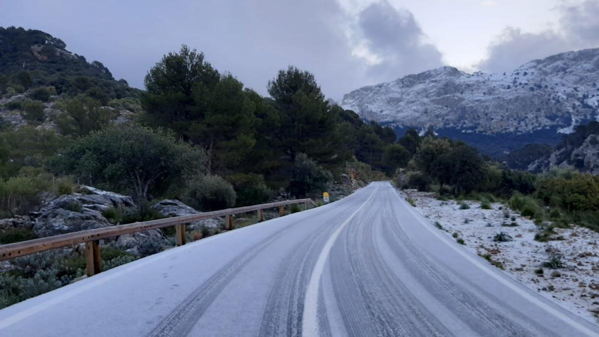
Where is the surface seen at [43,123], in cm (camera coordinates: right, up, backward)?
(-3491, 612, -5038)

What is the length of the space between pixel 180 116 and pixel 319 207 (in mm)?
12826

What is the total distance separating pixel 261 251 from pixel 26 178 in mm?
13376

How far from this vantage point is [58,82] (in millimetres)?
70562

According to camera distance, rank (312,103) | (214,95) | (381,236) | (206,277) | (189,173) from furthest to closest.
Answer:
(312,103) → (214,95) → (189,173) → (381,236) → (206,277)

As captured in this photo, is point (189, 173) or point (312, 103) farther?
point (312, 103)

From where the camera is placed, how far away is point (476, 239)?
10078 mm

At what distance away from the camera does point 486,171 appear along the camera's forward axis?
3409 centimetres

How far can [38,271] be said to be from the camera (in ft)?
21.4

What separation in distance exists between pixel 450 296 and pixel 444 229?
7.89 m

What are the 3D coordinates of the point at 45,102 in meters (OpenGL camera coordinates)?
(-42.48, 11.09, -61.78)

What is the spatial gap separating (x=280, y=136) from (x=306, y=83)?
6941mm

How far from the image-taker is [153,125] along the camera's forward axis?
26.6 m

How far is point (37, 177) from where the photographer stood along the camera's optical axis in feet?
57.0

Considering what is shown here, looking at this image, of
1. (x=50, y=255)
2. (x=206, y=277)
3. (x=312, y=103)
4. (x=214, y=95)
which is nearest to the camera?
(x=206, y=277)

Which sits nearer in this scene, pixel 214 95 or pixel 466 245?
pixel 466 245

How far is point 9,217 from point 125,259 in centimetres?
873

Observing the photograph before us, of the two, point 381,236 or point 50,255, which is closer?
point 50,255

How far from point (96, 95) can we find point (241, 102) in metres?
44.2

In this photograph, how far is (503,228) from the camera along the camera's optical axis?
38.3ft

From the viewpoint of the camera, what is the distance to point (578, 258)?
23.4 ft

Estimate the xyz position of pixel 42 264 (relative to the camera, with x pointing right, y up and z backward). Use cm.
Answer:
(-557, -209, -801)

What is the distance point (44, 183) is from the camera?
16.3m
